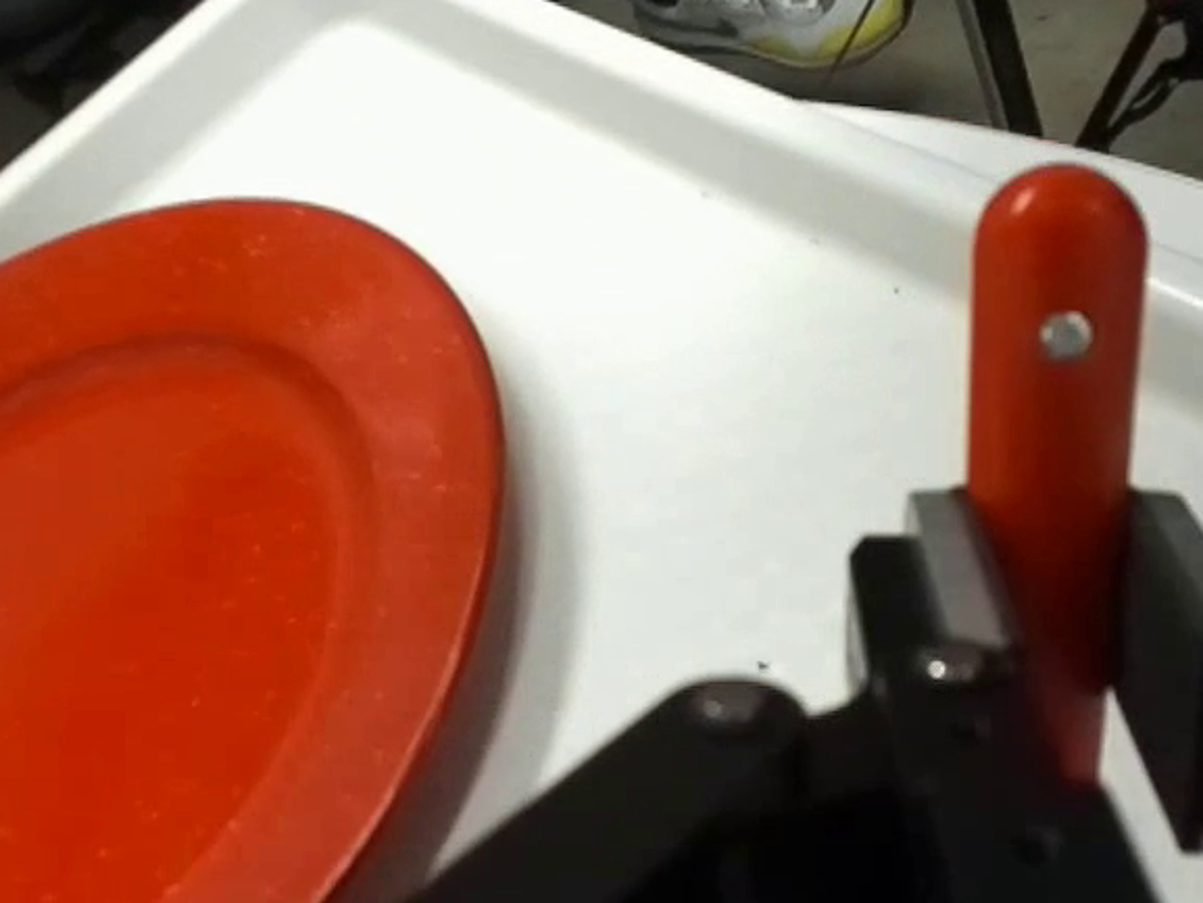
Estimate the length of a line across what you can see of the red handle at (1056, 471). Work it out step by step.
Physical size ≈ 1.6 cm
Edge pixels: (969, 468), (1127, 474)
Size in pixels = √((1127 - 969)² + (474 - 468)²) = 158 px
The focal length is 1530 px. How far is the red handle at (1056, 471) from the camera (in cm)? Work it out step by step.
Distance from the camera = focal length · physical size / size in pixels = 1530 · 1.6 / 158 = 15.5 cm
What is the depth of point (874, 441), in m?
0.32
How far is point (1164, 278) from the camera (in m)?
0.28
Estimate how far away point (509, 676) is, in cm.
31.2
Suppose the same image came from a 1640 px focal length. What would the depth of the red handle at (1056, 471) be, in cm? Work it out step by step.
Distance from the camera = focal length · physical size / size in pixels = 1640 · 1.6 / 158 = 16.6 cm
